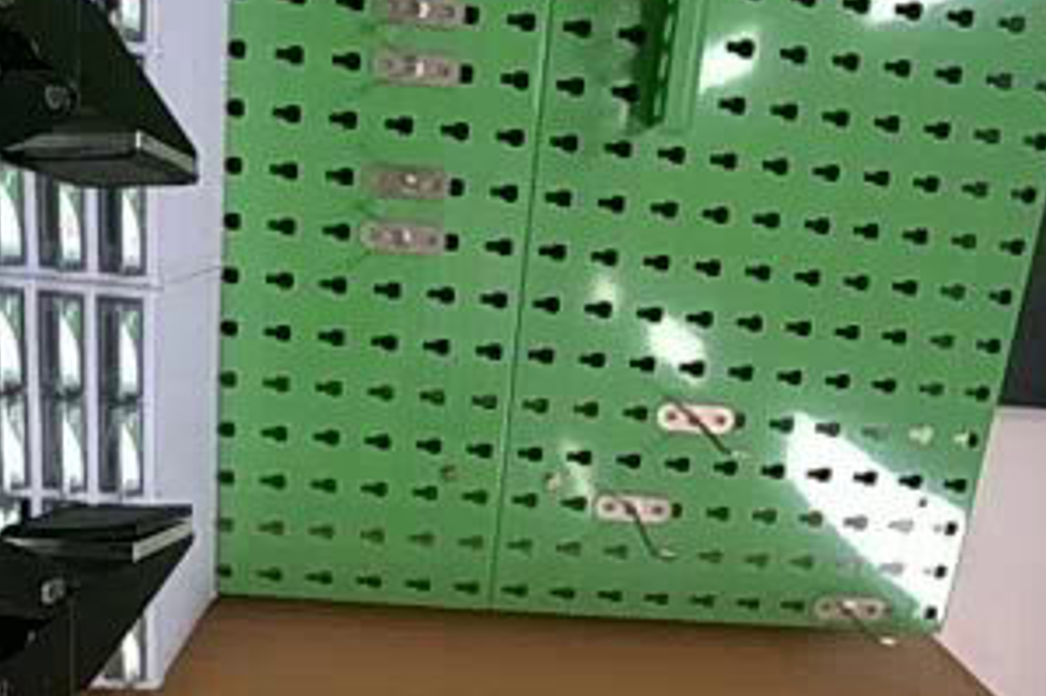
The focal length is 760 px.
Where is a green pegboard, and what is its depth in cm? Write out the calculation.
Location: (743, 131)
Endpoints: (230, 253), (1027, 275)
Span in the image = √((1027 - 230)² + (275 - 253)²) = 797 px
Actual span ≈ 85.0 cm
Distance = focal length · actual span / span in the image = 760 · 85.0 / 797 = 81.1 cm
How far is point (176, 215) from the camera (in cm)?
62.8
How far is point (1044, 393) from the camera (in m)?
0.964
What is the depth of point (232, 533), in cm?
83.4
